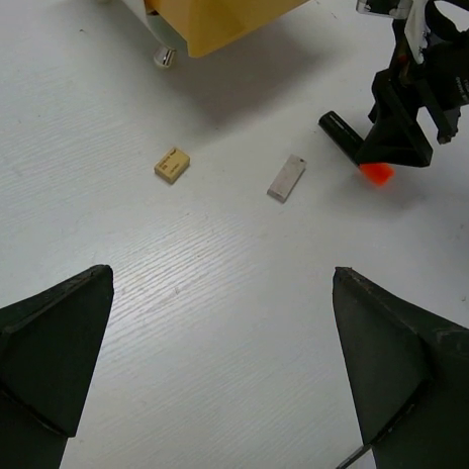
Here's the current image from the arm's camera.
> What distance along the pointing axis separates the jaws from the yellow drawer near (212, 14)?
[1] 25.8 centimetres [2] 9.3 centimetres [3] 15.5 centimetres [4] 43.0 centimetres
[1] 25.8 centimetres
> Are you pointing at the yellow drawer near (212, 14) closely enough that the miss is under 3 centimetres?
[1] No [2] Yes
[2] Yes
